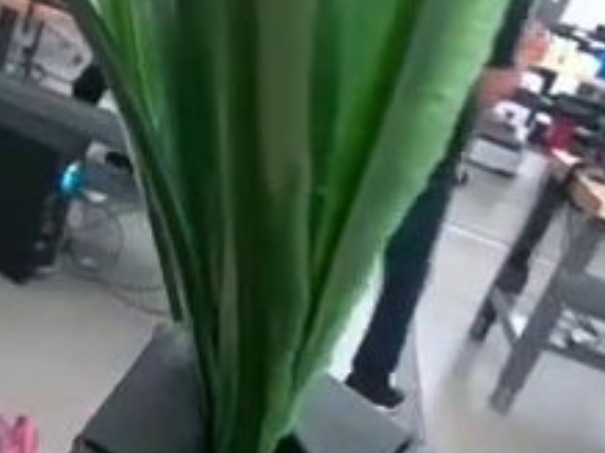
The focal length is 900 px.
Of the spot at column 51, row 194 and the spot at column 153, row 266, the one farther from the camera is the spot at column 153, row 266.
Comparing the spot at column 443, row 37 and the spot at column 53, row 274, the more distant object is the spot at column 53, row 274.
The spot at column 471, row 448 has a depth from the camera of 3.0 meters.
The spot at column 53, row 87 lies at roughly 3.3 meters from the camera.
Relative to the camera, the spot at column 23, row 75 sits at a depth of 3.0 meters.
